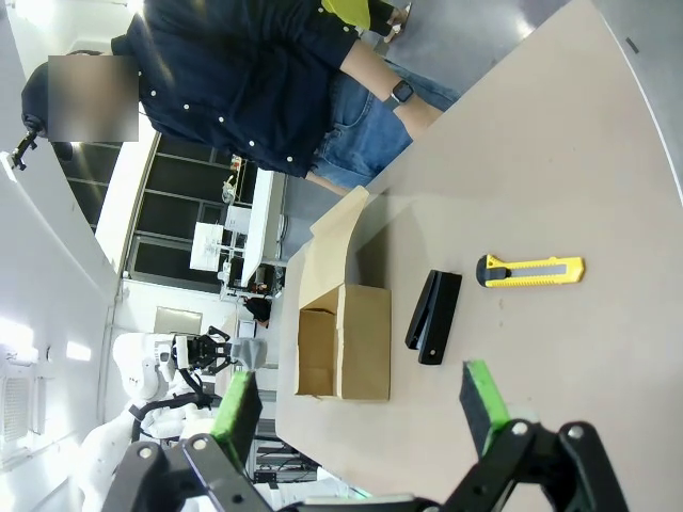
> Width across the black stapler, please.
2.0 in or so.
> what depth is the watch at
It's about 27.0 in away.
> Please report the distance between the lens and the black stapler.
Close to 18.4 in.
> If you measured the black stapler with a tape, what would you get along its longest side?
That's around 4.7 in.
